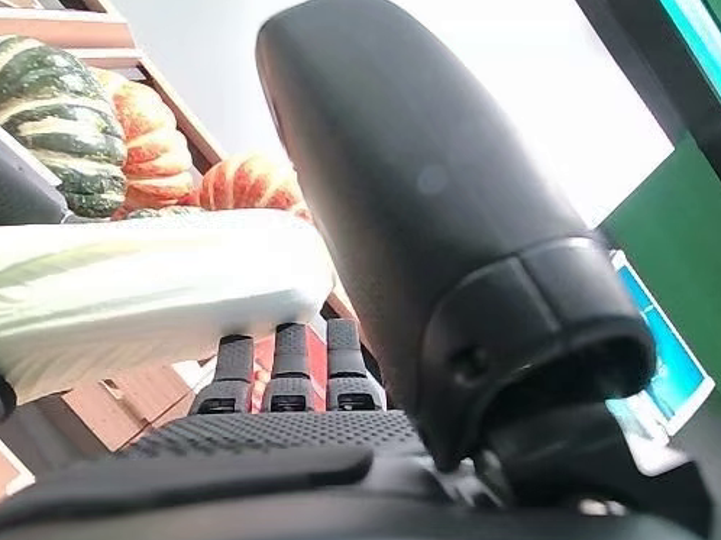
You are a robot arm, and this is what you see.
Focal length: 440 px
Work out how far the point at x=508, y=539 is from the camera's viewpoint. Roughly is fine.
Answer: Around 0.05 m.
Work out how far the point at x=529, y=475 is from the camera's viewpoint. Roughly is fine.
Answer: Around 0.05 m.
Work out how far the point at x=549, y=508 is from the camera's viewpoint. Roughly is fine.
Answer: Around 0.06 m.
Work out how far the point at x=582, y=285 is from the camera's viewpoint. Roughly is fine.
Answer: Around 0.05 m.
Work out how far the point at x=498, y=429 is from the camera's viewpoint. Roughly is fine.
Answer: Around 0.06 m.
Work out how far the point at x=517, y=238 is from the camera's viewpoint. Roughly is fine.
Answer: Around 0.05 m.
